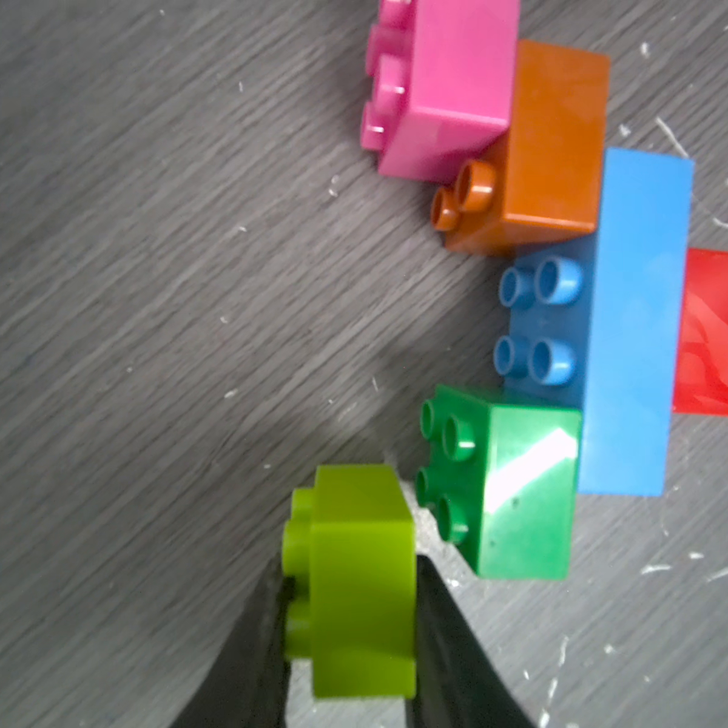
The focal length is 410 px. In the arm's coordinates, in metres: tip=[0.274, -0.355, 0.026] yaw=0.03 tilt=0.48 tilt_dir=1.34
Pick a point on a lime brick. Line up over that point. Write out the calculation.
Lime brick: at (353, 587)
Spot straight below the gripper: (343, 580)
Error right in the image ≈ -0.001 m
Error up in the image ≈ 0.010 m
Image right, in the arm's axes = (cos(yaw), sin(yaw)) = (cos(0.03), sin(0.03)) = (1.000, 0.030)
Image up, in the arm's axes = (-sin(yaw), cos(yaw)) = (-0.030, 1.000)
Move = error right × image right + error up × image up = -0.001 × (1.000, 0.030) + 0.010 × (-0.030, 1.000) = (-0.001, 0.010) m
Goal = tip + move = (0.274, -0.355) + (-0.001, 0.010) = (0.273, -0.345) m
Distance to move = √((-0.001)² + 0.010²) = 0.010 m
Lined up to begin with (within 0.02 m)? 0.010 < 0.02, so yes
